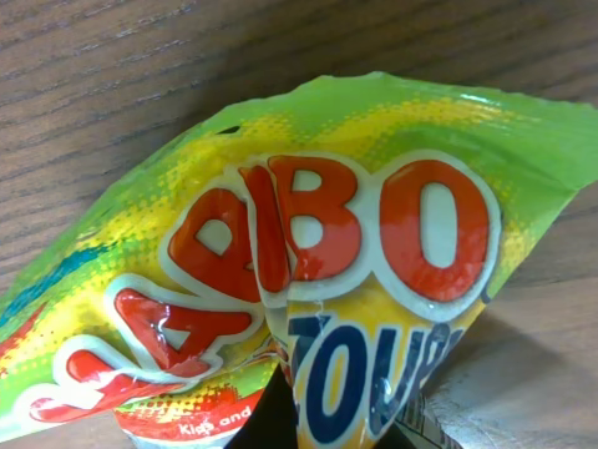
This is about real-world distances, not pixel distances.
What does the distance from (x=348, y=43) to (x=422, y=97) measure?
2.1 cm

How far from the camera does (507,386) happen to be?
0.111 metres

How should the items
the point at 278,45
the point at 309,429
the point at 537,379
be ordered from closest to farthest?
the point at 309,429
the point at 278,45
the point at 537,379

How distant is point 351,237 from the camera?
0.218ft

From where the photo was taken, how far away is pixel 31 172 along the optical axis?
0.343ft

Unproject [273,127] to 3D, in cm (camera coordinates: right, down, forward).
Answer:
(-0.5, -1.8, 7.8)

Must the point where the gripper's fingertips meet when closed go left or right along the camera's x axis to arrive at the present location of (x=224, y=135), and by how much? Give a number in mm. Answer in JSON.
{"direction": "left", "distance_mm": 18}

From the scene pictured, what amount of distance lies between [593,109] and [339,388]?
0.075 meters

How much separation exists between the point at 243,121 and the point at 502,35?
0.055 m

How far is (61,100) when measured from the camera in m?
0.096

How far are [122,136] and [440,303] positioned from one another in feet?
0.263

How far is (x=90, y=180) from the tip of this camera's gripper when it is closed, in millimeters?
73

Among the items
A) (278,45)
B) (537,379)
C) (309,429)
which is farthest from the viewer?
(537,379)

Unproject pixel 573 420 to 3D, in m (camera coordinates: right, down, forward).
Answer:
(0.080, 0.057, 0.113)

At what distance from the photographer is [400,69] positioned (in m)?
0.084

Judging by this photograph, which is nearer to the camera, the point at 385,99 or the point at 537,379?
the point at 385,99

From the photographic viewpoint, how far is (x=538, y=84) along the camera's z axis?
81 mm

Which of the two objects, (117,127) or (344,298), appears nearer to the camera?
(344,298)

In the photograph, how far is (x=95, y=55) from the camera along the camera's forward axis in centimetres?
9.1

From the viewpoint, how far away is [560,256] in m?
0.095

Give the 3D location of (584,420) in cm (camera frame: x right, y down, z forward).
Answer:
(8.3, 5.7, 11.3)

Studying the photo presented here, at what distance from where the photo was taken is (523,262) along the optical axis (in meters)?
0.097

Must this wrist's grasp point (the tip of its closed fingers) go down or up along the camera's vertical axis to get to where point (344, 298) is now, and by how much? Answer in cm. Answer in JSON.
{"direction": "up", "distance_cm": 2.2}

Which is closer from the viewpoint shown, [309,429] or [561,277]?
[309,429]

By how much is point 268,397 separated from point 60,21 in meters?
0.089

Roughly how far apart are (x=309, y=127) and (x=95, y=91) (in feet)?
0.176

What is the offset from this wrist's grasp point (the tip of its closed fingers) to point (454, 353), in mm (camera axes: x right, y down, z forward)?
(39, 1, 15)
